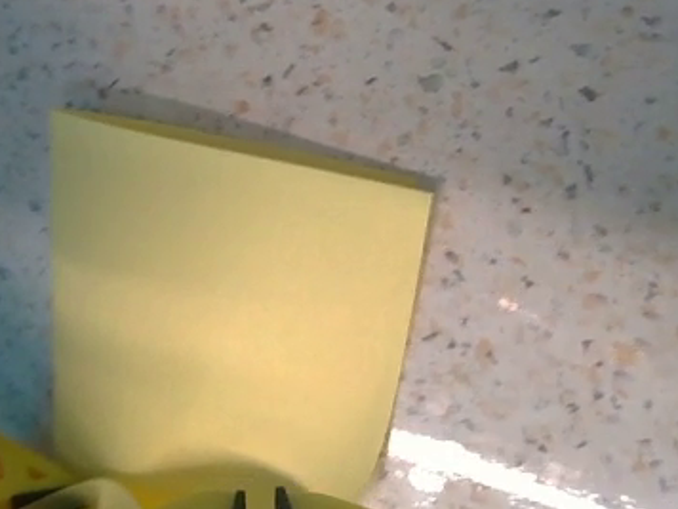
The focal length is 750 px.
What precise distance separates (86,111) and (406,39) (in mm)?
85

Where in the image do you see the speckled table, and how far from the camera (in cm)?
(553,14), 13.0 cm

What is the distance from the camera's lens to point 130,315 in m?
0.19

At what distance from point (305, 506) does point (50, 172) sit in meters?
0.14

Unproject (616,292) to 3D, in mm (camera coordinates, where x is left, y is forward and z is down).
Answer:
(-47, 135, 7)

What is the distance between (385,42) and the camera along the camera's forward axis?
144mm

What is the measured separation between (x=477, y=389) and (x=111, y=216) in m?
0.10

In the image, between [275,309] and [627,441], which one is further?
[275,309]

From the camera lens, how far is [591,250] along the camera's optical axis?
13.5 centimetres

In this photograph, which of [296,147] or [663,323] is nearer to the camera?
[663,323]

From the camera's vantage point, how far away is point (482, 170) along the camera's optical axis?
141 millimetres

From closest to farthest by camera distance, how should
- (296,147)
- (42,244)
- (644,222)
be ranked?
(644,222) → (296,147) → (42,244)

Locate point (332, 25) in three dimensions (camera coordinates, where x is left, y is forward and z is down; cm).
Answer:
(0.2, 14.8, -4.5)

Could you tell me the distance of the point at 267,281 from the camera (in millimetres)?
167

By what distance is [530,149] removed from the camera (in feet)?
0.45

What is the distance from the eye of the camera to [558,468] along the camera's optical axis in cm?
14.6

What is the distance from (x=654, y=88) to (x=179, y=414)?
128 millimetres

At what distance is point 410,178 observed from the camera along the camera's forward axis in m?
0.15
